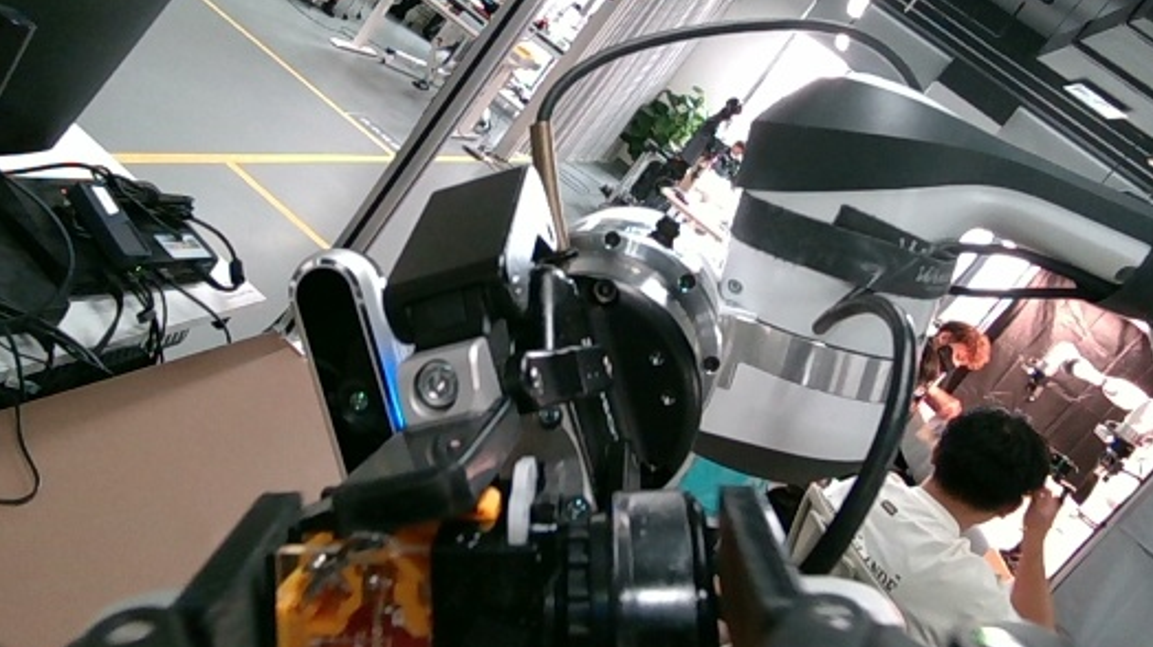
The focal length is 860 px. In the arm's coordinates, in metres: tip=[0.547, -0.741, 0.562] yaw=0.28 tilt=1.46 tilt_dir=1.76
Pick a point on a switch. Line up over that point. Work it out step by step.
Switch: at (386, 619)
Spot straight below the gripper: (514, 519)
Offset right in the picture: about -0.018 m
Offset up in the picture: about -0.037 m
Picture right, in the arm's axes = (cos(yaw), sin(yaw)) = (cos(0.28), sin(0.28)) = (0.961, 0.276)
Picture up, in the arm's axes = (-sin(yaw), cos(yaw)) = (-0.276, 0.961)
Move = offset right * picture right + offset up * picture up = -0.018 * (0.961, 0.276) + (-0.037) * (-0.276, 0.961) = (-0.007, -0.041) m
Target = tip + move = (0.547, -0.741) + (-0.007, -0.041) = (0.540, -0.782) m
Length of the move = sqrt((-0.007)^2 + (-0.041)^2) = 0.042 m
Lined up before the move (within 0.02 m)? 0.042 >= 0.02, so no
